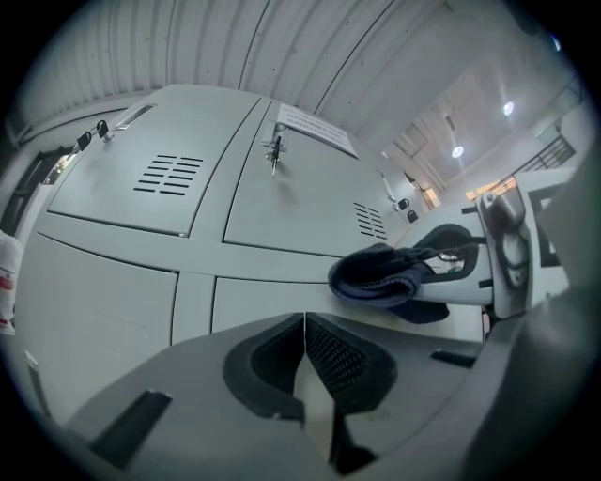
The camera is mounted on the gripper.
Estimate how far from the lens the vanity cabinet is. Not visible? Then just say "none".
none
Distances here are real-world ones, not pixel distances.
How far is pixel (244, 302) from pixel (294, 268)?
0.055 meters
